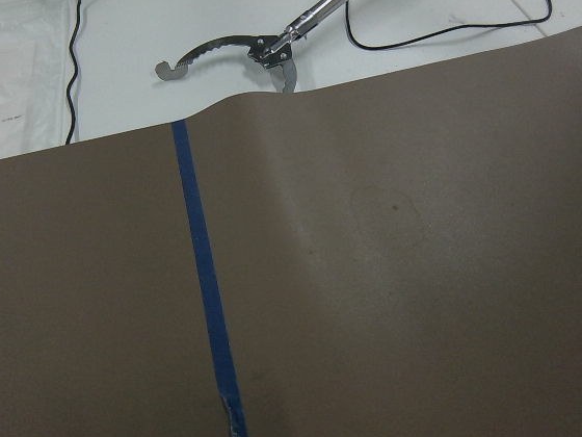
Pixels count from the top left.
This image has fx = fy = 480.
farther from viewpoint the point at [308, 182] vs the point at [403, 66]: The point at [403, 66]
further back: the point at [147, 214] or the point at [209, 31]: The point at [209, 31]
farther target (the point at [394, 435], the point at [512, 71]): The point at [512, 71]
